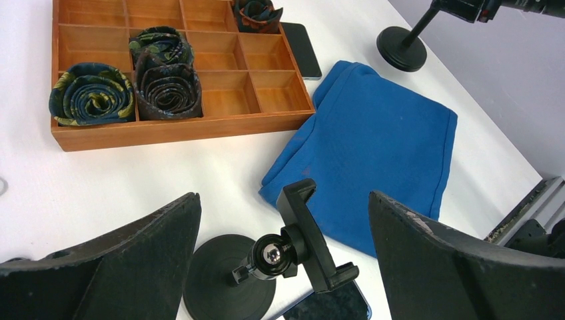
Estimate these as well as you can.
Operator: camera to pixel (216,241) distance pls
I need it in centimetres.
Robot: 36.2 cm.
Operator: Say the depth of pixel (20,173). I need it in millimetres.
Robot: 335 mm.
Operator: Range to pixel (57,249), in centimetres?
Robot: 31.3 cm.
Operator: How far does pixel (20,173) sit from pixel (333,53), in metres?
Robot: 0.560 m.
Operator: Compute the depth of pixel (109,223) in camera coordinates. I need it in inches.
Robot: 13.4 in.
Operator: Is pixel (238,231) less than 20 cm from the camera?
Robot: Nope.
